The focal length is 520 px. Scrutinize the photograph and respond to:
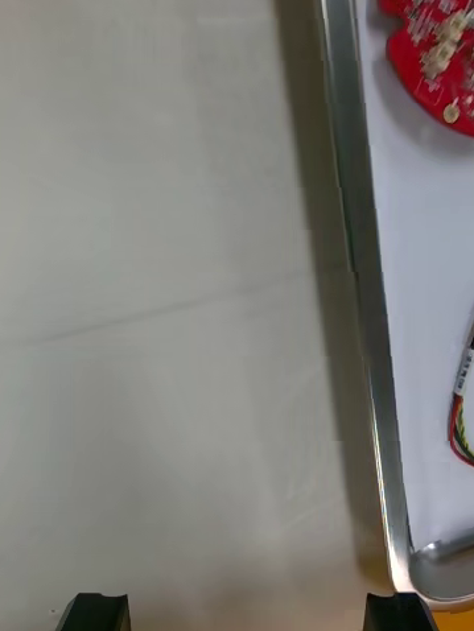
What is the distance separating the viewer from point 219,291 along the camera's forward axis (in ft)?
0.698

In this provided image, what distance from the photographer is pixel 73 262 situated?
201 millimetres

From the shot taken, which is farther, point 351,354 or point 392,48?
point 351,354

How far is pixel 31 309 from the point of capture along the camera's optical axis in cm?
20.3

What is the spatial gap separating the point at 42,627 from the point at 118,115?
0.787 feet

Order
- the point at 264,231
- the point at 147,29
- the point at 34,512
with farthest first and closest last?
the point at 34,512, the point at 264,231, the point at 147,29

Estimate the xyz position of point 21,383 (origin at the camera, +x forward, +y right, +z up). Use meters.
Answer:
(0.212, -0.087, -0.028)

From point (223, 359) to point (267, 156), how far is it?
8.3 cm

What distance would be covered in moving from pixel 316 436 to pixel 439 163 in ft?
0.424

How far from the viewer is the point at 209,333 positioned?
0.217m

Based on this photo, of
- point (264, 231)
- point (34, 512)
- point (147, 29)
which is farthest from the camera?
point (34, 512)

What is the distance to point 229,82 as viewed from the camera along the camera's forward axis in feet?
0.628

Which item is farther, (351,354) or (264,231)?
(351,354)

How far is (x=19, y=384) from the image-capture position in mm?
211

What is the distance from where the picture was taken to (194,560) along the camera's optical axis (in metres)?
0.251

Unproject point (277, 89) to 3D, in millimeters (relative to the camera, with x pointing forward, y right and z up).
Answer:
(195, 15, 82)

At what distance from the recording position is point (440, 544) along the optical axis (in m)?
0.274

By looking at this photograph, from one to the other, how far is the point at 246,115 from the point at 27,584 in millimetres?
230

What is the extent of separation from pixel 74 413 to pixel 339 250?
130 mm

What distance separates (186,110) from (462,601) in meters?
0.273

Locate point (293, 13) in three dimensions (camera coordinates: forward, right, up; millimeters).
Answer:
(189, 20, 105)

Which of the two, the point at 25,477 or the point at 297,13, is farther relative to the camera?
the point at 25,477

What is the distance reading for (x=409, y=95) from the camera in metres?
0.204
